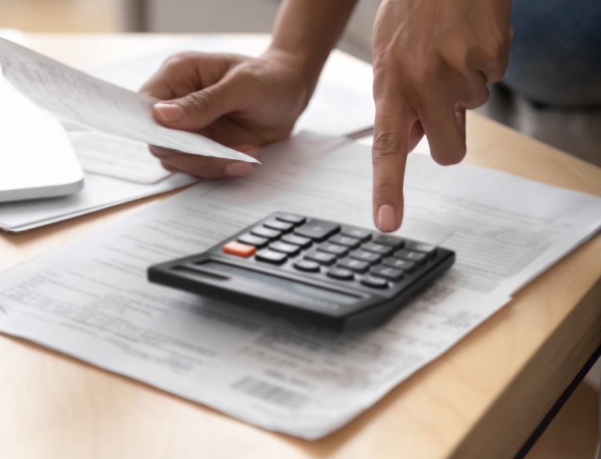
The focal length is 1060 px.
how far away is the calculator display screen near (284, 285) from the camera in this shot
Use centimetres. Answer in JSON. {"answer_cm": 58.3}
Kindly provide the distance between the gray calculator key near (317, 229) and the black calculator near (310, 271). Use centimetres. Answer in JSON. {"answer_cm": 4.8}
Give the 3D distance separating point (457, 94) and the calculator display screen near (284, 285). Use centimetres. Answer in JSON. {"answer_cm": 22.1}
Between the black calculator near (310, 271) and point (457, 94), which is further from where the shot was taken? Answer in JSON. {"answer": "point (457, 94)"}
